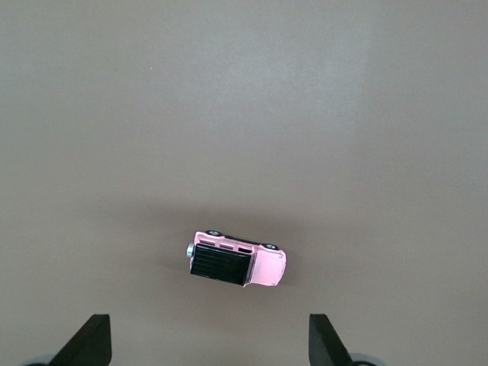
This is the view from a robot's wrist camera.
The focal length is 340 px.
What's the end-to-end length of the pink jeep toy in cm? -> 12.8
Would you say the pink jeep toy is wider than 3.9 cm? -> Yes.
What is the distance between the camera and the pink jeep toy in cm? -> 41.6
